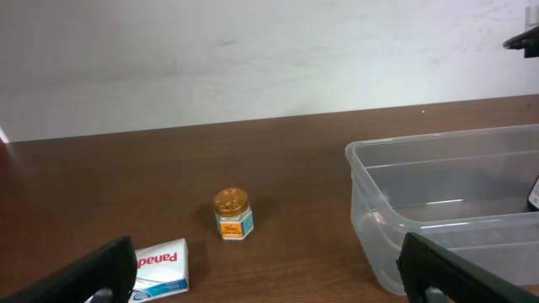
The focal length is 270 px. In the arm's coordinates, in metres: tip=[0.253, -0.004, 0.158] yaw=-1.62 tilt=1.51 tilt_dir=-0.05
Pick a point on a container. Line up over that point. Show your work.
Container: pixel (370, 198)
Where the gripper would land: below the picture
Error right in the picture ≈ 0.080 m
Error up in the picture ≈ 0.112 m
Picture right, in the arm's axes = (cos(yaw), sin(yaw)) = (cos(-1.62), sin(-1.62)) = (-0.049, -0.999)
Picture up, in the arm's axes = (-sin(yaw), cos(yaw)) = (0.999, -0.049)
Move = error right · picture right + error up · picture up = 0.080 · (-0.049, -0.999) + 0.112 · (0.999, -0.049) = (0.108, -0.085) m
New position = tip + move = (0.253, -0.004) + (0.108, -0.085) = (0.361, -0.089) m
Distance to move = √(0.108² + (-0.085)²) = 0.137 m
Lined up before the move (within 0.02 m)? 0.137 ≥ 0.02, so no
